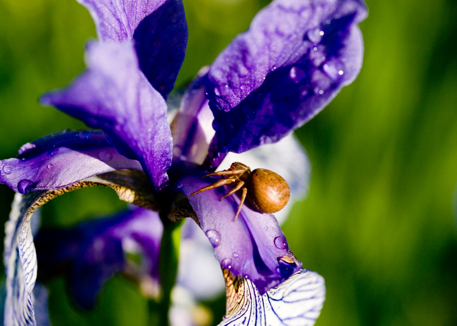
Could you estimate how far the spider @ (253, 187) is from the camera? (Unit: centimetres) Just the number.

8.7

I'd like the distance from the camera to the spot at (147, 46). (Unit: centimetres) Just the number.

9.3

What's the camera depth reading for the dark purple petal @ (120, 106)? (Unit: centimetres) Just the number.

7.6

